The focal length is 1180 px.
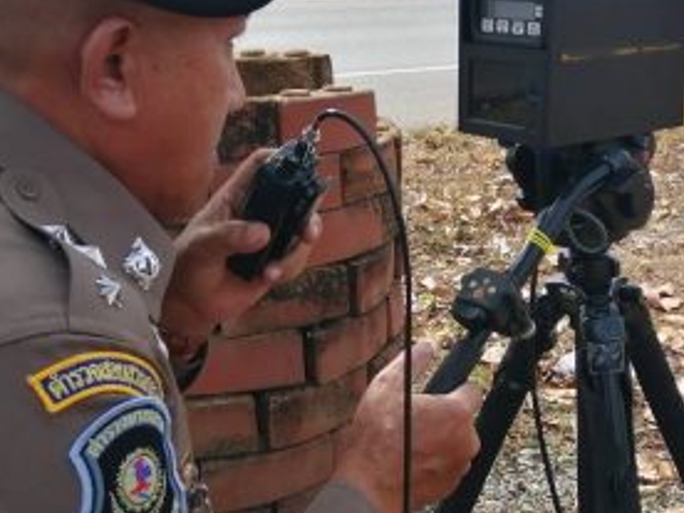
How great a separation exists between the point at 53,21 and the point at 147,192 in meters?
0.22

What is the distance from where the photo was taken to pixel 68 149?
1.17 metres

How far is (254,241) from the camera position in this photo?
159 centimetres

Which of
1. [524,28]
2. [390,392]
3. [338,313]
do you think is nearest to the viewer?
[390,392]

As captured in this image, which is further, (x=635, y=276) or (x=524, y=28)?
(x=635, y=276)

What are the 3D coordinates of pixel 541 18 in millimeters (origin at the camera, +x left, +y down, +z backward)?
(-269, -321, -1572)

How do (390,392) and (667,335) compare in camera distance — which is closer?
(390,392)

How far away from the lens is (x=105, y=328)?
3.47 ft

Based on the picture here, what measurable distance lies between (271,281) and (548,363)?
7.84 ft

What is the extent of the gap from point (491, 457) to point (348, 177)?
70 cm

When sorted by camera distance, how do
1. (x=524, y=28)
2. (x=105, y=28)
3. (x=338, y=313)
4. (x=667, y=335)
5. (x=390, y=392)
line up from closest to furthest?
(x=105, y=28) < (x=390, y=392) < (x=524, y=28) < (x=338, y=313) < (x=667, y=335)

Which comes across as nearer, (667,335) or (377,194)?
(377,194)

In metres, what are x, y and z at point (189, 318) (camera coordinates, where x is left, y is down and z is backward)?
(0.21, 0.09, -1.69)

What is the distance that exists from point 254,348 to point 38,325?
131 cm

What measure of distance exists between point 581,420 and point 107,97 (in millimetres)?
927

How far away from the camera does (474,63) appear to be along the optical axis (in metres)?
1.73

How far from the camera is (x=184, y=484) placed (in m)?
1.22

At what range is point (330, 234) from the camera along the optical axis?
2.31 m

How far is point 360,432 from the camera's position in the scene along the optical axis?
134cm

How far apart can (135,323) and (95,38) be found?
265 mm

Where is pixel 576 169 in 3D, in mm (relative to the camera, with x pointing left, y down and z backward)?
(-336, -125, -1669)

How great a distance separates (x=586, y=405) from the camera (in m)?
1.72

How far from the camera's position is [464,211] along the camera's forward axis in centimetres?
544
